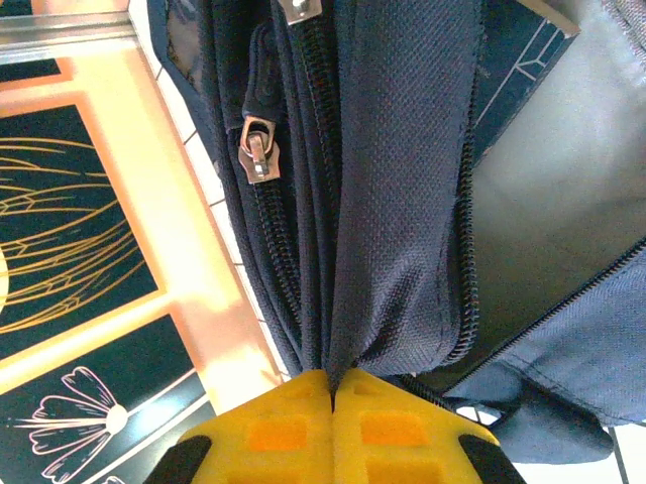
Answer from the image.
Based on this photo, what's the distance between the point at (93, 355) and the point at (184, 119)? I need it in m. Just the number.
=> 0.377
Based on this photo, what's the distance between the point at (238, 338) and the point at (15, 299)? I need it in m. Just the number.
=> 0.336
Based on this photo, what's the distance between the point at (229, 376) and the point at (50, 184)? I need it in m. Just the number.
=> 0.418
distance camera the point at (93, 355)
I need it in m. Just the number.
=> 0.596
Compute the depth of the point at (15, 299) in camera coordinates. I need it in m. Just the number.
=> 0.548
The point at (184, 119) is how far from the camera? I need it in m. Just the number.
=> 0.560
Which is the more faraway one, the point at (609, 422) or the point at (229, 376)?
=> point at (229, 376)
